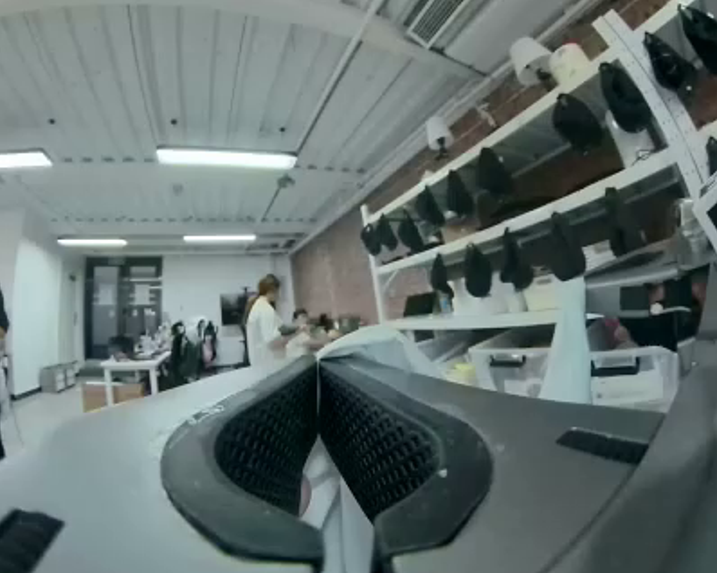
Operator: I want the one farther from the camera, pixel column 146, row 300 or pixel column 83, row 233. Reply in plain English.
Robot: Between pixel column 146, row 300 and pixel column 83, row 233, the object deeper in the scene is pixel column 146, row 300.
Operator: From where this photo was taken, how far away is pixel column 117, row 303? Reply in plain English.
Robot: The depth of pixel column 117, row 303 is 13.8 ft.
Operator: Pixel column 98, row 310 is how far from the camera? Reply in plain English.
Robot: The photo places pixel column 98, row 310 at a depth of 13.3 ft.
